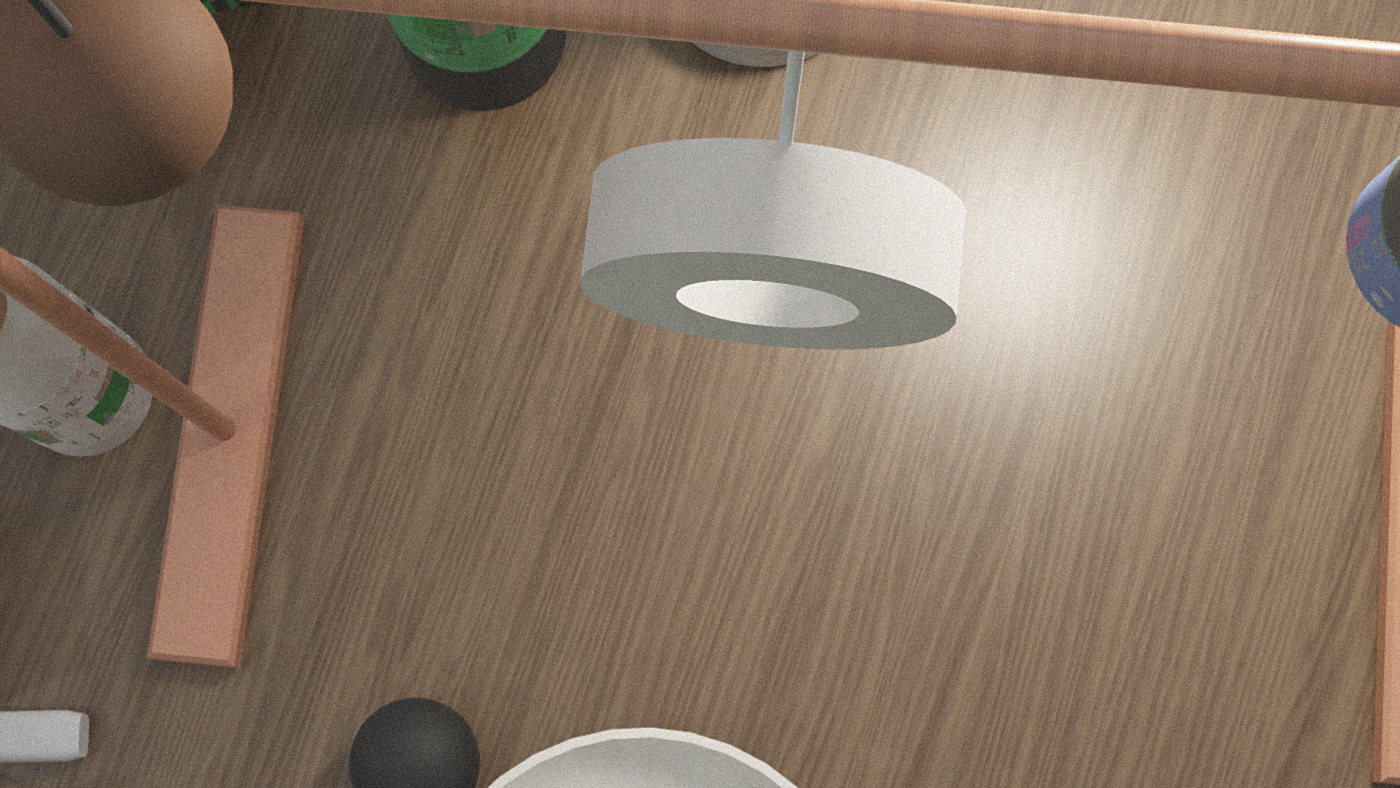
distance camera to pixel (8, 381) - 58.6 cm.
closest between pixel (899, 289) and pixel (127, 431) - Pixel (899, 289).
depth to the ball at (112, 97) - 29.6 cm.
